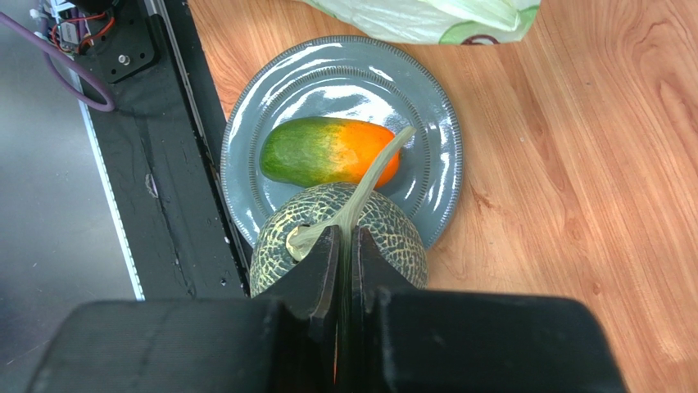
[request] the spot at x=636, y=163 vs the spot at x=65, y=38, which is further away
[reply] spot at x=65, y=38
[request] Which is the more faraway one, the spot at x=65, y=278 or the spot at x=517, y=103?
[reply] spot at x=65, y=278
[request] What distance separates the spot at x=426, y=140 from the camera in centimetres? Leave out the unit.
[reply] 29.8
[request] Give me the depth of the spot at x=86, y=73. Answer in centimetres. Leave out the unit.
[reply] 32.8
[request] I want to know how far the spot at x=281, y=87 is from the camera. Answer in centimetres. Leave out the unit.
[reply] 32.5
[request] Not the pixel distance, the real one: how far is the spot at x=517, y=103 from the spot at x=636, y=163 in centimetres? Leave out the unit.
[reply] 10.0
[request] I want to know how far the spot at x=65, y=278 is from the spot at x=86, y=73. Answer in centimetres. Leave out the unit.
[reply] 24.1
